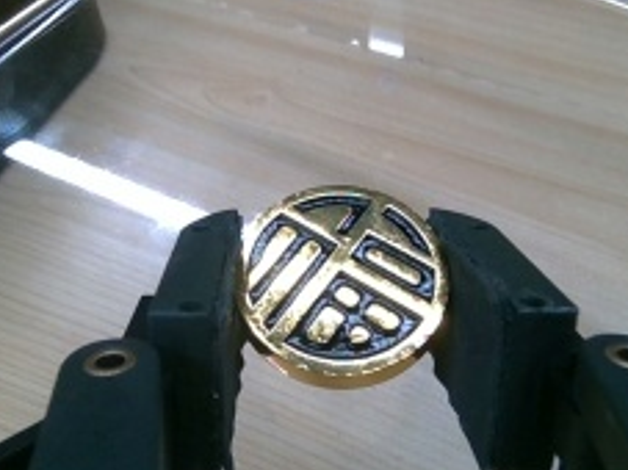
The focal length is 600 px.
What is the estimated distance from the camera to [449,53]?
0.28 m

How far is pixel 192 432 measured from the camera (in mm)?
73

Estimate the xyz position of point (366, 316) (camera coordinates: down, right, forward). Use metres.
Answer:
(0.011, 0.007, 0.086)

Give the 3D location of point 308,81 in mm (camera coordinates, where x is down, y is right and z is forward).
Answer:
(-69, -3, 267)

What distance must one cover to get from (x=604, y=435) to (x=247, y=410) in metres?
0.14

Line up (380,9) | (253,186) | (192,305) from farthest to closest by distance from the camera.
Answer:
1. (380,9)
2. (253,186)
3. (192,305)

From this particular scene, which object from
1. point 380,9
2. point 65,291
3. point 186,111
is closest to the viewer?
point 65,291

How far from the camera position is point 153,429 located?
5.7 cm

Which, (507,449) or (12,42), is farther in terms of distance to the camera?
(12,42)

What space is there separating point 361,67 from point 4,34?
14.7cm

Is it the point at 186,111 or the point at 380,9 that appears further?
the point at 380,9

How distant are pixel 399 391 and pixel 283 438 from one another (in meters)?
0.04

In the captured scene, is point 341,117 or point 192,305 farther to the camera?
point 341,117

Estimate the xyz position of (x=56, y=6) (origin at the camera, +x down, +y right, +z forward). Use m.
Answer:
(-0.092, -0.103, 0.232)

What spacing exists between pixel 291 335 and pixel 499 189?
0.564ft

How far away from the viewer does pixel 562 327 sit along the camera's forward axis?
2.88 inches

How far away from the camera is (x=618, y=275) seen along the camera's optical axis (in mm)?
218

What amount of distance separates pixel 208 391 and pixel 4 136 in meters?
0.20

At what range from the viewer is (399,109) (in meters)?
0.26

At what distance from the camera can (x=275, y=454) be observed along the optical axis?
0.18 meters

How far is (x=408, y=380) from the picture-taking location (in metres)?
0.20

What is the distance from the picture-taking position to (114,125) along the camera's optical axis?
253 mm
